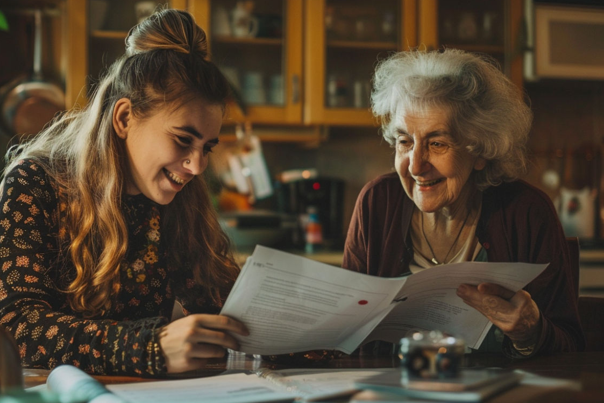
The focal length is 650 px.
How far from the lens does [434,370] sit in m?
0.68

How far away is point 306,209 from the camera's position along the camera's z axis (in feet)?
10.0

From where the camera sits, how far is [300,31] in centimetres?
300

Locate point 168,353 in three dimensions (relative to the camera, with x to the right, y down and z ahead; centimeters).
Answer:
(-19, 21, 90)

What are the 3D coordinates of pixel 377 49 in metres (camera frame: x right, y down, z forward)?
(0.36, -0.73, 3.13)

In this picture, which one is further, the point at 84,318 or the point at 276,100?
the point at 276,100

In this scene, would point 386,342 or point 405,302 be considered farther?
point 386,342

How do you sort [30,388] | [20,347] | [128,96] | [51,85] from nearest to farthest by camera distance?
1. [30,388]
2. [20,347]
3. [128,96]
4. [51,85]

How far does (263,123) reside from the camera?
299 cm

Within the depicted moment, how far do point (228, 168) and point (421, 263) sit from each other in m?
1.77

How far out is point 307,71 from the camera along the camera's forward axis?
9.80 feet

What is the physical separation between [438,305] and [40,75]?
7.28ft

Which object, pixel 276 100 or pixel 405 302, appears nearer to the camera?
pixel 405 302

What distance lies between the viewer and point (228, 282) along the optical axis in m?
1.43

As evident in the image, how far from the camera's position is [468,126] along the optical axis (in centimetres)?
143

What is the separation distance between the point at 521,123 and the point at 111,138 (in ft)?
2.97

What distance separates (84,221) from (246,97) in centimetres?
182

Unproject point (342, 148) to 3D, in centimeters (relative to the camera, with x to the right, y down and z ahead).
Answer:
(21, -27, 334)

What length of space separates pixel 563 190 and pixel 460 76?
2194 millimetres

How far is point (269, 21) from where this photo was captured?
3.01 metres

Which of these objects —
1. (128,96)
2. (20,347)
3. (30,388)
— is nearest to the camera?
(30,388)

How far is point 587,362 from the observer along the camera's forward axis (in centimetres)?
109

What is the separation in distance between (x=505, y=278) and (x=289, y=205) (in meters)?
2.05
